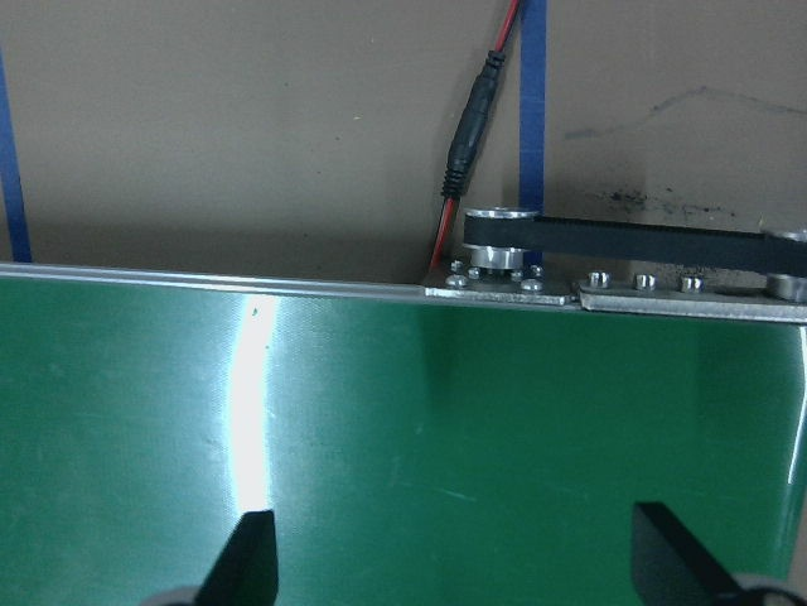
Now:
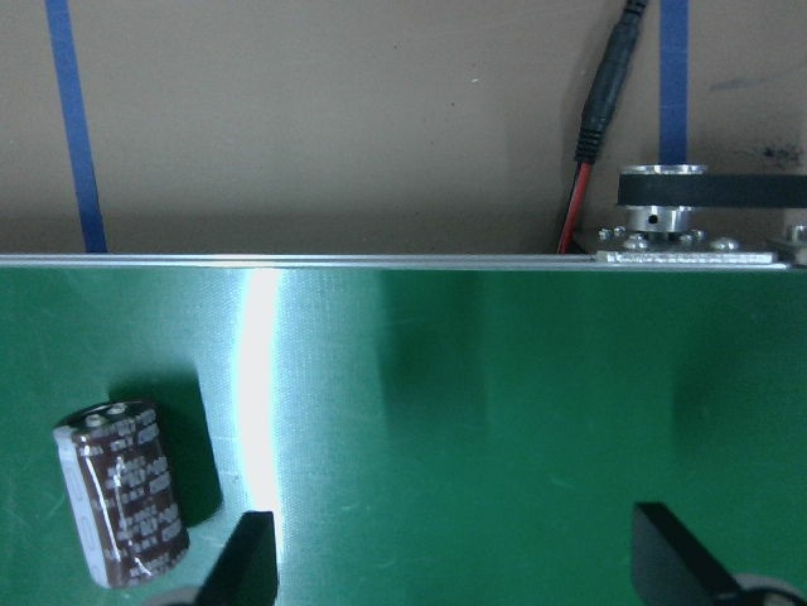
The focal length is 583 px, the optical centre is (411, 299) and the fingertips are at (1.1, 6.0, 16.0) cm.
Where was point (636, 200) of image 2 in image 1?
[475, 240]
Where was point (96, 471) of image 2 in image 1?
out of view
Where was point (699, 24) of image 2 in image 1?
[555, 78]
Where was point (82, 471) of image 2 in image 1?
out of view
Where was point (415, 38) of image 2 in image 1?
[304, 78]
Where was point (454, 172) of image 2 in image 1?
[338, 199]
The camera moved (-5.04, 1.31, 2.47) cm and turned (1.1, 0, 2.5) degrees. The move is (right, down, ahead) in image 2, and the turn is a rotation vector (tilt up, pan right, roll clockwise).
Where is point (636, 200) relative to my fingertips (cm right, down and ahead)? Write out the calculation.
In image 1: (475, 240)
Lens distortion: small
Corrected for the turn = (475, 240) rotated by (-1.1, 0, -2.5) degrees = (472, 249)
Disparity in x = 472 - 636 = -164 px
Pixels from centre = 472 - 411 = 61 px
Depth = (focal length * move right - pixels from centre * move ahead) / disparity = (583 * (-5.04) - 61 * 2.47) / (-164) = (-2938.32 - 150.67) / (-164) = -3088.99 / (-164) = 18.8 cm
Right of the camera = (x - centre x) * depth / focal length = (636 - 411) * 18.8 / 583 = 7.3 cm
Down from the camera = (y - centre y) * depth / focal length = (200 - 299) * 18.8 / 583 = -3.2 cm
From the fingertips = (right, down, depth) - fingertips = (7.3, -3.2, 18.8) - (1.1, 6.0, 16.0) = (6.2, -9.2, 2.8) cm
Between the fingers? no
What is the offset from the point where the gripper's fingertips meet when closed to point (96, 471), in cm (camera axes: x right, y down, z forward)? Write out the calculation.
In image 1: out of view, so can't triangulate
Depth: about 17.6 cm
Right of the camera = (x - centre x) * depth / focal length = (96 - 411) * 17.6 / 583 = -9.5 cm
Down from the camera = (y - centre y) * depth / focal length = (471 - 299) * 17.6 / 583 = 5.2 cm
From the fingertips = (right, down, depth) - fingertips = (-9.5, 5.2, 17.6) - (1.1, 6.0, 16.0) = (-10.6, -0.8, 1.6) cm
Between the fingers? no
